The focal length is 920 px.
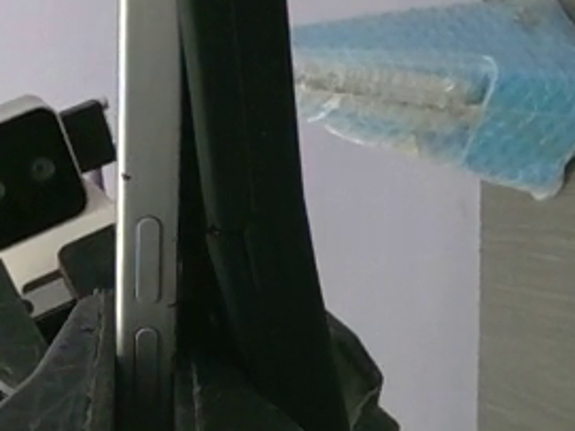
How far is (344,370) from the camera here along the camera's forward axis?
190 millimetres

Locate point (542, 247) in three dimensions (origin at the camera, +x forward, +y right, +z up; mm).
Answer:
(681, 178, -23)

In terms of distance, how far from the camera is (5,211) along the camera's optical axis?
297 mm

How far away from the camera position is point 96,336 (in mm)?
122

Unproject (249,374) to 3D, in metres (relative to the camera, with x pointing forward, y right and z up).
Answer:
(0.111, -0.005, -0.019)

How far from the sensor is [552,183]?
642 mm

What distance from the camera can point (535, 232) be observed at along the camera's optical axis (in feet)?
2.25

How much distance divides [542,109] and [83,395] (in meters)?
0.54

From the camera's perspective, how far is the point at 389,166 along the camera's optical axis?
0.85 m

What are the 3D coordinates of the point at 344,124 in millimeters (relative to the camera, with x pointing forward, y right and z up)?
(617, 35, 60)

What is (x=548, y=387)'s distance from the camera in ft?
2.17

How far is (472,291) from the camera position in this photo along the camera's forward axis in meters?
0.86

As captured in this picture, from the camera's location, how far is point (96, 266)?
0.915ft

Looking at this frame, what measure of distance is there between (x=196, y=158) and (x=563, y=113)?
526mm

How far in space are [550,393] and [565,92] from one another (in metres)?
0.21
